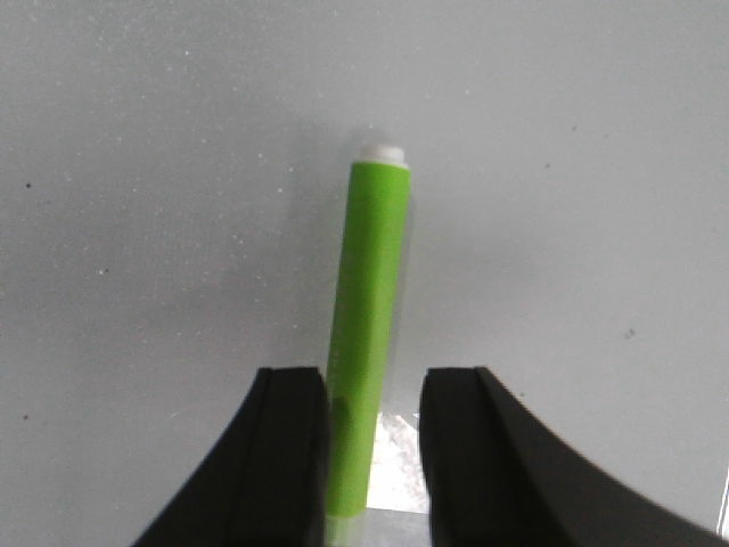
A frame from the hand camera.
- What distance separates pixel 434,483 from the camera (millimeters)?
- Pixel 434,483 has a depth from the camera of 89 mm.
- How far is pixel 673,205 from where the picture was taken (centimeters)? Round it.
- From the lens, pixel 673,205 is about 16 cm away.
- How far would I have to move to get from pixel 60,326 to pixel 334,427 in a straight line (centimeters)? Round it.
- The direct distance between pixel 60,326 and pixel 334,427 works out to 8 cm.
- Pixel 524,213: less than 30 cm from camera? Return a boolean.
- True
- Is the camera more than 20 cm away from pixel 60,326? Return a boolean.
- False
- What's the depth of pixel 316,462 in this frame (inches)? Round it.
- The distance between the lens and pixel 316,462 is 4 in.
